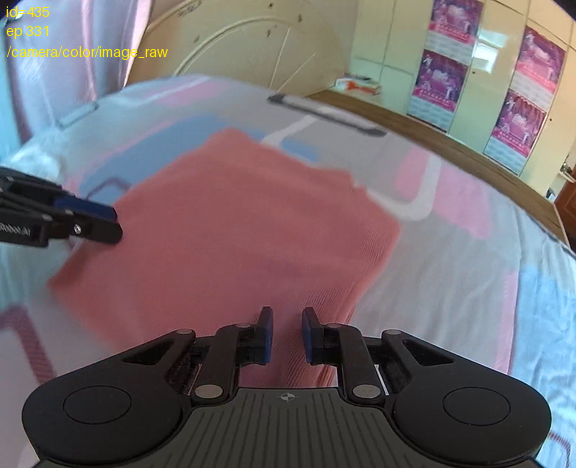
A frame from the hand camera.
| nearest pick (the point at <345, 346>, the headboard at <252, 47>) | the point at <345, 346> |
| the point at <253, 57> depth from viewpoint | 103.6 cm |
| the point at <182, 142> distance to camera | 34.1 cm |
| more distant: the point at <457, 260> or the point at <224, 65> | the point at <224, 65> |
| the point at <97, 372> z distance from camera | 5.2 cm |
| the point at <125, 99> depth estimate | 45.0 cm |
